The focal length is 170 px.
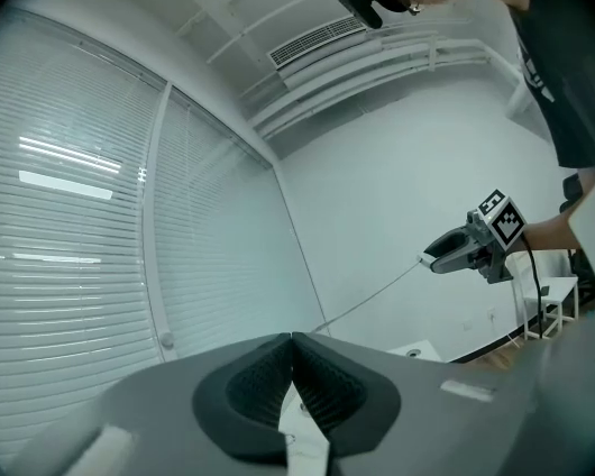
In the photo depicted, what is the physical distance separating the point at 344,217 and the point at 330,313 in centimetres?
84.5

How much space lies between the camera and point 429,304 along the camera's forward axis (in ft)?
3.510

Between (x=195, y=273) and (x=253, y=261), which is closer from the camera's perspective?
(x=195, y=273)

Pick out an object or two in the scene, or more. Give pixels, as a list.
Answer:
- tape (375, 294)

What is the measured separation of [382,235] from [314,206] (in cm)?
66.6

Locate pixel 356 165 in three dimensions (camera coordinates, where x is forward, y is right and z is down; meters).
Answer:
(1.529, 0.565, -0.701)

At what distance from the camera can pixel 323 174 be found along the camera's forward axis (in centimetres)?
164.5

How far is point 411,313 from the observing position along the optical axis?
1106 mm

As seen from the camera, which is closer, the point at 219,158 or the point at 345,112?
the point at 219,158

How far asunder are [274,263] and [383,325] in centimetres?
100.8

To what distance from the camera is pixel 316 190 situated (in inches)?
64.53

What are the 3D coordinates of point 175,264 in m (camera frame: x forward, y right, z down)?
(0.428, -0.358, 0.073)

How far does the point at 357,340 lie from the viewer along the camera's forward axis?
47.26 inches

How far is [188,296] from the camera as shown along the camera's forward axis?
16.57 inches

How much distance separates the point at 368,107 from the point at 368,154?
0.686 meters

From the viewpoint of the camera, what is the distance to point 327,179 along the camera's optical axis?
1.619 m

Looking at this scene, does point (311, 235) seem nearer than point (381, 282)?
No

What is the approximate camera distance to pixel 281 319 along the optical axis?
0.764 metres
